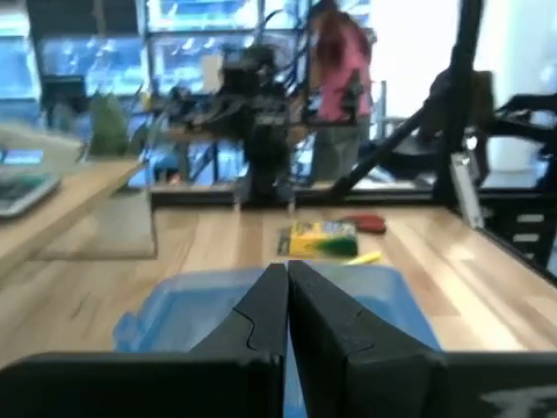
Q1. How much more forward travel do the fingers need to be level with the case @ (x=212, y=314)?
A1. 10.3 in

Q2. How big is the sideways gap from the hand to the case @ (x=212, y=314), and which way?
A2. left 2.1 in

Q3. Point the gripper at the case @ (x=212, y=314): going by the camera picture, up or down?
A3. down

